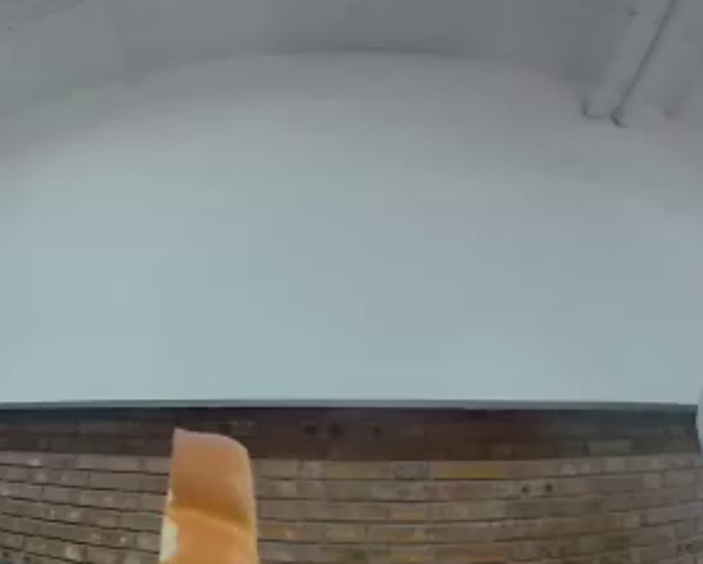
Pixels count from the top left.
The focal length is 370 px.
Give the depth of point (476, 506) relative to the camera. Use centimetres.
92.4 centimetres

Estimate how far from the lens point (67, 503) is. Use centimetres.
71.6 centimetres

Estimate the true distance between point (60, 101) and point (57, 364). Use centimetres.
146.4 centimetres

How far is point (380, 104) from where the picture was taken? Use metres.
1.548 metres

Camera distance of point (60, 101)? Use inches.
59.4 inches

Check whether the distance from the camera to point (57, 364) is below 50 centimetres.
Nope

